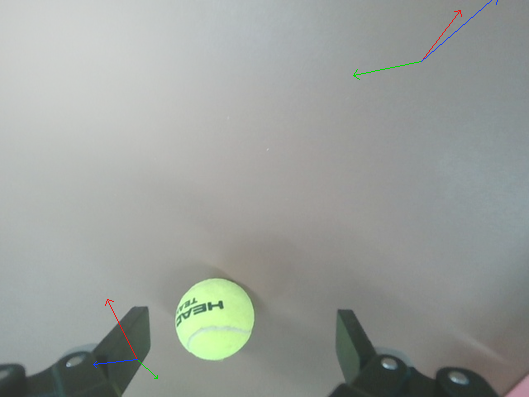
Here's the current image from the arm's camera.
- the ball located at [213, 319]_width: 64 mm.
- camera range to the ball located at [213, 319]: 244 mm.
